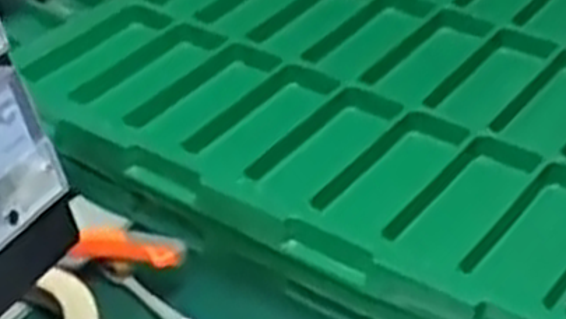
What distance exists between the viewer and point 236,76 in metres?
0.693

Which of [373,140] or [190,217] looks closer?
[190,217]

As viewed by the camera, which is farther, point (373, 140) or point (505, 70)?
point (505, 70)

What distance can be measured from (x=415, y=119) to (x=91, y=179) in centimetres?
19.0

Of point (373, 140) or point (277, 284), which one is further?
point (373, 140)

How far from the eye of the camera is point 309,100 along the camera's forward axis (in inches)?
26.43

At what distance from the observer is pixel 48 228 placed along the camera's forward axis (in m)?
0.454

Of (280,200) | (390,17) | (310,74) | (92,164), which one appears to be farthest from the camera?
(390,17)

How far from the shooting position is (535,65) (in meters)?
0.719

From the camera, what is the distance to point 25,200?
0.421 m

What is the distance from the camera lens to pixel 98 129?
1.987ft

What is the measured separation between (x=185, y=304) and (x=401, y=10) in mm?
281

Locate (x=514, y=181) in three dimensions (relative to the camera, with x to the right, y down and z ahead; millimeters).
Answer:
(128, 12, 612)

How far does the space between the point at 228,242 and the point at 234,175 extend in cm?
3.6

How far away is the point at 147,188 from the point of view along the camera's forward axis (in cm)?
58.9

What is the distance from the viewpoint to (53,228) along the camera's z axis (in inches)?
17.96

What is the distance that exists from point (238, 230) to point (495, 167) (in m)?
0.155

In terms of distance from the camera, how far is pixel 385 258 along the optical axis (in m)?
0.520

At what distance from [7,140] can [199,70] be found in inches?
11.70

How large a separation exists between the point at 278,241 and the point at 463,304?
101 mm

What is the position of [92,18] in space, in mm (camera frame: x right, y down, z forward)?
(-134, -99, 764)

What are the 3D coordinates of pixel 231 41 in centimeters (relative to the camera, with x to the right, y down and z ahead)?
(-3.3, -7.5, 69.7)

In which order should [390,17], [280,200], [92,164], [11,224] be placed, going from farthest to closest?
[390,17]
[92,164]
[280,200]
[11,224]
